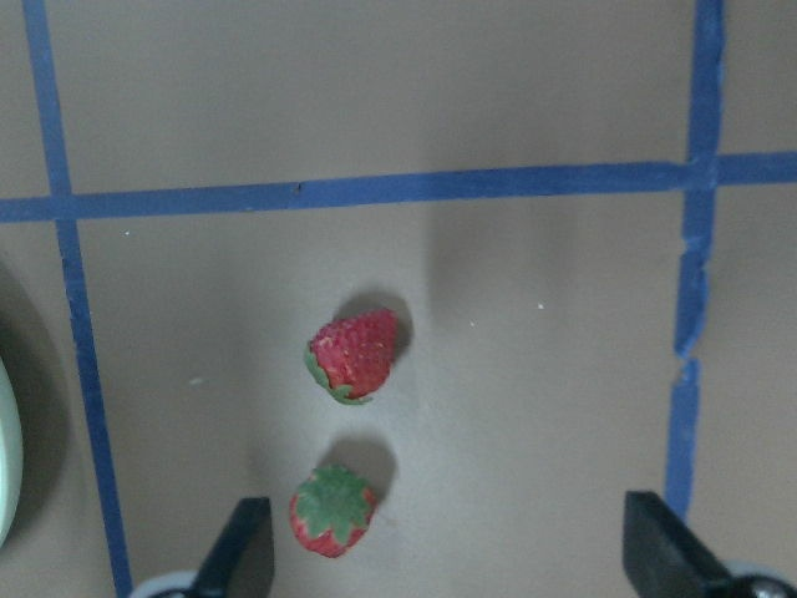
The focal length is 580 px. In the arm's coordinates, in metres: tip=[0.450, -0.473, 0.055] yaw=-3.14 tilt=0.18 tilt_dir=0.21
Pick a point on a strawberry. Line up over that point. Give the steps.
Strawberry: pixel (350, 354)
Where the gripper would land: (462, 429)
Error right in the picture ~ -0.035 m
Error up in the picture ~ 0.035 m
Picture right, in the arm's axes = (cos(yaw), sin(yaw)) = (cos(-3.14), sin(-3.14)) = (-1.000, -0.002)
Picture up, in the arm's axes = (-sin(yaw), cos(yaw)) = (0.002, -1.000)
Move = error right * picture right + error up * picture up = -0.035 * (-1.000, -0.002) + 0.035 * (0.002, -1.000) = (0.035, -0.035) m
Goal = tip + move = (0.450, -0.473) + (0.035, -0.035) = (0.485, -0.508) m
Length of the move = sqrt(0.035**2 + (-0.035)**2) = 0.049 m
Lined up already (within 0.02 m)? 0.049 >= 0.02, so no
